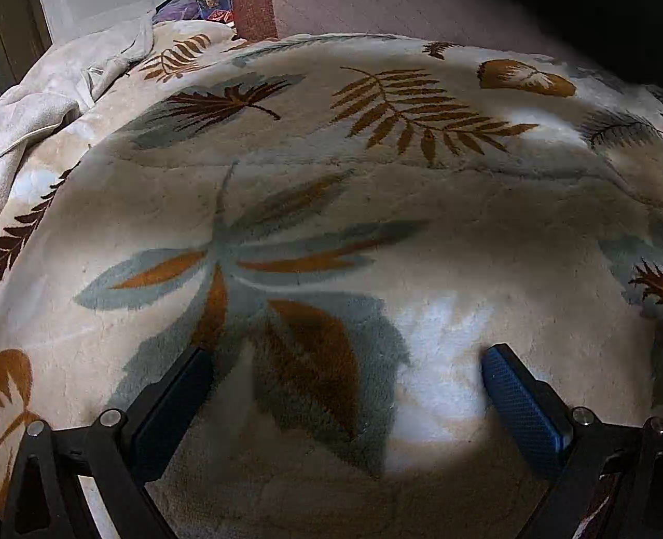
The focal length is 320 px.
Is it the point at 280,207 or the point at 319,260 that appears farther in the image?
the point at 280,207

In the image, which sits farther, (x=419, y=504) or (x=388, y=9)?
(x=388, y=9)

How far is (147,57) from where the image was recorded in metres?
0.392

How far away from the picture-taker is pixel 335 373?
10.7cm

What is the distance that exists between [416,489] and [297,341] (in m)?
0.067

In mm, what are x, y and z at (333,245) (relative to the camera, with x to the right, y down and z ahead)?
(1, -11, 140)

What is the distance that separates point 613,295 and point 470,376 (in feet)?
0.292

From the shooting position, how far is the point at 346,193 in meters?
0.159

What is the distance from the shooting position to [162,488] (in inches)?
3.14

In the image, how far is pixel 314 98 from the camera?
0.756 ft

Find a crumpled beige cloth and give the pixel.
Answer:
(15, 124)

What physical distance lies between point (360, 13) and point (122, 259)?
494mm

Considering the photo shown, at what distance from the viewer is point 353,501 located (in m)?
0.079

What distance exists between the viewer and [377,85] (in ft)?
0.787

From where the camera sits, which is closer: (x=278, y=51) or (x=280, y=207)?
(x=280, y=207)

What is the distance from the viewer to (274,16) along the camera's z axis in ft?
1.340

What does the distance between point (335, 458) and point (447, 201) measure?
0.416 feet

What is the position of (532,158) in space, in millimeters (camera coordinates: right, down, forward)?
(129, -71, 168)
